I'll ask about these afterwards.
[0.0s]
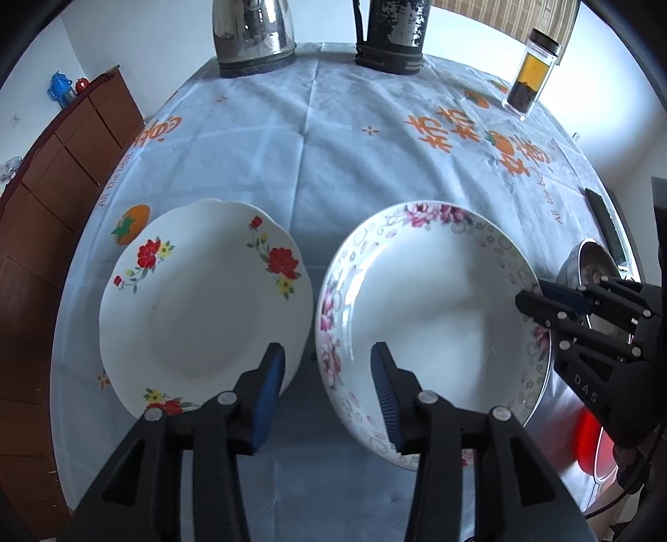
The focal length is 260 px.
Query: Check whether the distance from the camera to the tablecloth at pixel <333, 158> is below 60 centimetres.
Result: Yes.
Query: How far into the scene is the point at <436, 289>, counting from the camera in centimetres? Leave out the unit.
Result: 17
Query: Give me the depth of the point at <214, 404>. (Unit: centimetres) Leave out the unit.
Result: 7
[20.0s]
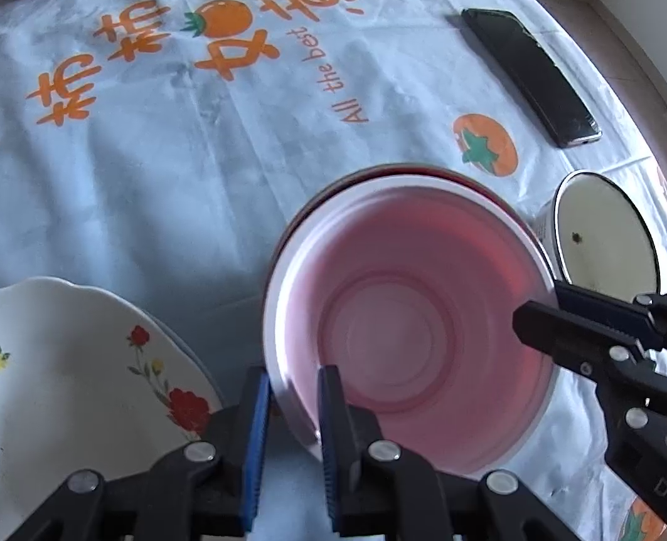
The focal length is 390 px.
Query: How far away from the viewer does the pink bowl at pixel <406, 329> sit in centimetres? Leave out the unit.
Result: 18
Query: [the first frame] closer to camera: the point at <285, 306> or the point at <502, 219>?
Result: point at <285, 306>
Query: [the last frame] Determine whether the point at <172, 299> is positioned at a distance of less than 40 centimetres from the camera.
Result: Yes.
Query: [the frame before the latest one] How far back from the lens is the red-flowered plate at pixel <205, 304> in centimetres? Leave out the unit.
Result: 18
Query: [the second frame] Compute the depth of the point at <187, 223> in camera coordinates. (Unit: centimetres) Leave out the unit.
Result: 19
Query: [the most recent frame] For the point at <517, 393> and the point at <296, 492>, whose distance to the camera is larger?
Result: point at <296, 492>
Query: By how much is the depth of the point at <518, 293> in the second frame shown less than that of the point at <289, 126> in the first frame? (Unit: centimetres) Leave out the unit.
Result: 11
